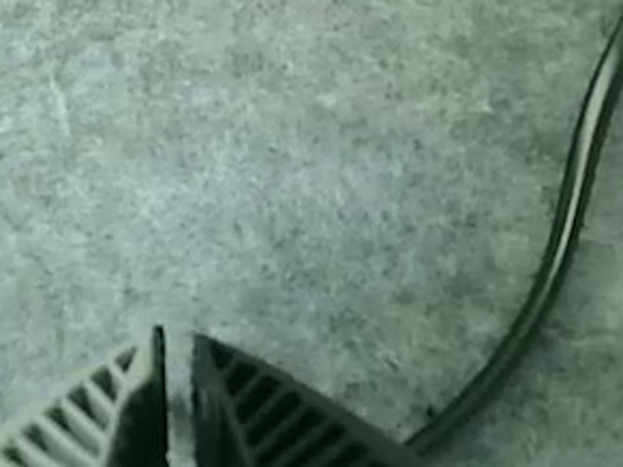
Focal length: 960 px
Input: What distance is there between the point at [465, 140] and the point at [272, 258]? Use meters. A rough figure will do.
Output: 0.04 m
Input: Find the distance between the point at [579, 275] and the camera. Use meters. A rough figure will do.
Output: 0.17 m
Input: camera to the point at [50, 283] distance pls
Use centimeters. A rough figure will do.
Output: 17 cm
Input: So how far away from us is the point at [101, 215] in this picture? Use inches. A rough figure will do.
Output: 7 in
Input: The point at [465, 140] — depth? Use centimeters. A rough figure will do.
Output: 17 cm
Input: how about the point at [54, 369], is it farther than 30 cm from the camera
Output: nope
